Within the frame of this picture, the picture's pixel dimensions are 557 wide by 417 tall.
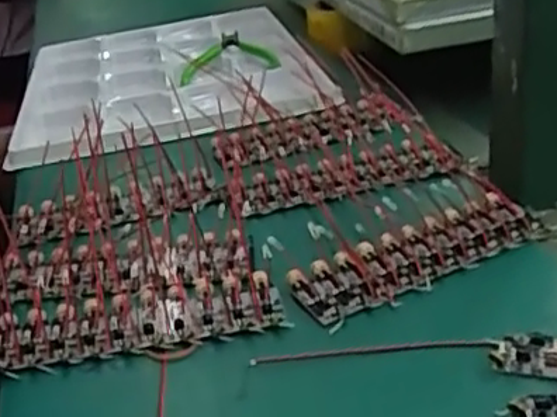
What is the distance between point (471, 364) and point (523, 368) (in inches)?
0.91

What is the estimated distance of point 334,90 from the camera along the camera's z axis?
70.9 centimetres

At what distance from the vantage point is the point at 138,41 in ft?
3.224

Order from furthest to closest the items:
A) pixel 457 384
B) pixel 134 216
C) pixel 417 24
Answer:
pixel 417 24
pixel 134 216
pixel 457 384

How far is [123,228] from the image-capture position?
0.540 m

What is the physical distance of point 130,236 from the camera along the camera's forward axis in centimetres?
52.9

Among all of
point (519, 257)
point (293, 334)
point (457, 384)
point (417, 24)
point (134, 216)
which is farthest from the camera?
point (417, 24)

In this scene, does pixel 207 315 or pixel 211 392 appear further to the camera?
pixel 207 315

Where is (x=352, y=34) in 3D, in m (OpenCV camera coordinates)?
(0.080, -0.190, 0.908)

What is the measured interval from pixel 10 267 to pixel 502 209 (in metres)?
0.307

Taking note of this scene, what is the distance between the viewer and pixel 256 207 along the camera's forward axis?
55.7cm

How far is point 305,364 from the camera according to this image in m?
0.410

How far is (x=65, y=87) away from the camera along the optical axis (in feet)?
2.758

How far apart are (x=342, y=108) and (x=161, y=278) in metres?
0.272

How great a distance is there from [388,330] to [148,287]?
139 millimetres

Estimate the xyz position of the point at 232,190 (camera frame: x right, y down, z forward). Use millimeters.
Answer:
(-31, -13, 571)

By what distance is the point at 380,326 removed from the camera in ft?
1.431

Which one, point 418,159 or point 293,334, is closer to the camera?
point 293,334

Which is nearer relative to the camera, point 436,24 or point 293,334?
point 293,334

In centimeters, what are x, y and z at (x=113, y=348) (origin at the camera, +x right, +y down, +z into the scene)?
(-8.6, 7.3, 42.9)

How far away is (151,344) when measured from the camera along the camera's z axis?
431 millimetres

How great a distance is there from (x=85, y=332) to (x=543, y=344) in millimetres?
231

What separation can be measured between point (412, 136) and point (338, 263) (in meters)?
0.174
